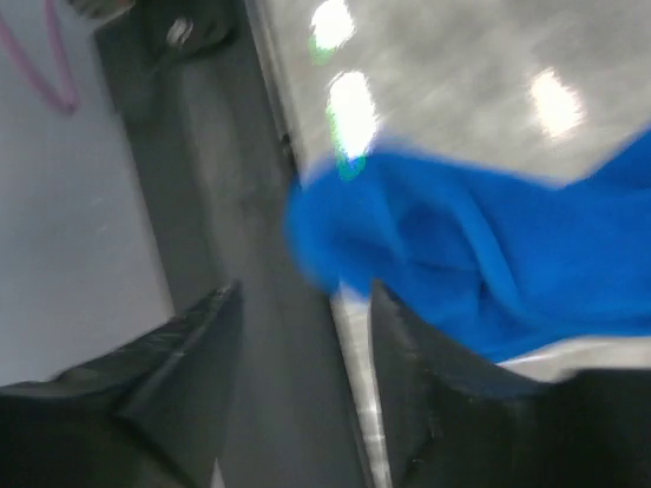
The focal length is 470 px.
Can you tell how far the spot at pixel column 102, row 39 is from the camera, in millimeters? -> Its depth is about 342mm.
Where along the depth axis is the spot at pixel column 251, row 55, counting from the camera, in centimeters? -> I'd say 30.7cm.
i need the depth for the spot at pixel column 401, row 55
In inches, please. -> It's 10.9in away.
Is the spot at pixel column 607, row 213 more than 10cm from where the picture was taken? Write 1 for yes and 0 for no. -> 1
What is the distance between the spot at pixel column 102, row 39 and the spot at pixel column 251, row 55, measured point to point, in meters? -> It's about 0.128m.
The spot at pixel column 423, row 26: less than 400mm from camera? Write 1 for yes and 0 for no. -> 1
